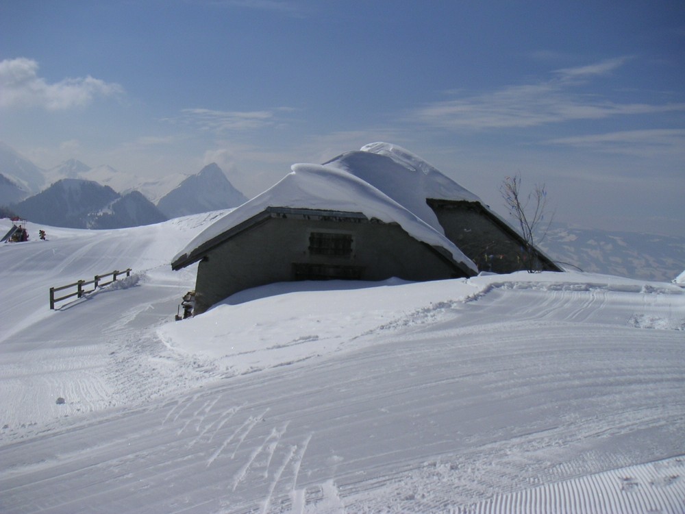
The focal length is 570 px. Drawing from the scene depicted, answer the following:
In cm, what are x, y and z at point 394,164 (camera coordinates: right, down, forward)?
(160, -286, 1769)

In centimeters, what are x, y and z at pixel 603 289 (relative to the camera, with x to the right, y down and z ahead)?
(417, 52, 912)

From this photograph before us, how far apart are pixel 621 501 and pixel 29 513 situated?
4085mm

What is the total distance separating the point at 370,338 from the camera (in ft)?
23.8

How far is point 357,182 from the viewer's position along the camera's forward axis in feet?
46.2

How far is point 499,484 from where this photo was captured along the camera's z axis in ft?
12.9

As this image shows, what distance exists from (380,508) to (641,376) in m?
3.46

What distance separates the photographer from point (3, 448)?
17.4 ft

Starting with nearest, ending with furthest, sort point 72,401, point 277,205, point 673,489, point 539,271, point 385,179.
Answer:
point 673,489 → point 72,401 → point 539,271 → point 277,205 → point 385,179

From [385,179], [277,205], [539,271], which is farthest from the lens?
[385,179]

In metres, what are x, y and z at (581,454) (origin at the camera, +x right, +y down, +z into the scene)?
(1.79, 1.48, 4.28)

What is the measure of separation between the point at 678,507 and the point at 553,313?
4.63 metres

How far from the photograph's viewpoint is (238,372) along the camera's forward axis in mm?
6504

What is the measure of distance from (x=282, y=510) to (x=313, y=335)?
409cm

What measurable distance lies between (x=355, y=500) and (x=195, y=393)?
2.68 meters

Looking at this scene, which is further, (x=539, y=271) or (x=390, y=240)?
(x=390, y=240)

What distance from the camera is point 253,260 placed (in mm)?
13648

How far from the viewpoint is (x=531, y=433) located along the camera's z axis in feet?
15.1

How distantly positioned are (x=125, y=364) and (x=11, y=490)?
4295 mm

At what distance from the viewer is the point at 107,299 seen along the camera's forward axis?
20.9 m

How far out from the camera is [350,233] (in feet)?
44.1

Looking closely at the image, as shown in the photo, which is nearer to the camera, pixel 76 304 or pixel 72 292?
pixel 76 304

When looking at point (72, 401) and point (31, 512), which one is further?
point (72, 401)
